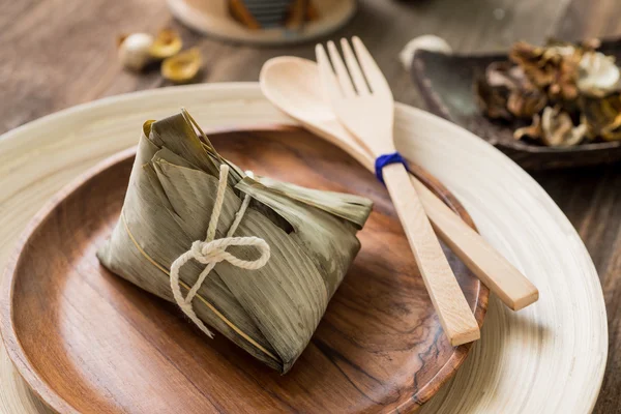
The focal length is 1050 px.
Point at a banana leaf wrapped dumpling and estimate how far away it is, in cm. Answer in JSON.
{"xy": [232, 241], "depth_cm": 38.7}
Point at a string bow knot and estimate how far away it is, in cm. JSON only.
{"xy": [216, 253], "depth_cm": 38.9}
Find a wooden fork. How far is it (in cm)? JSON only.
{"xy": [376, 135], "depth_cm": 48.3}
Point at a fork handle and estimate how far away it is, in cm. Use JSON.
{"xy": [432, 259], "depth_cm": 41.6}
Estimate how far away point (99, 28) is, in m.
0.678
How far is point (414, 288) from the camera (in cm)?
43.3
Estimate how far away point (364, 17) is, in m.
0.710
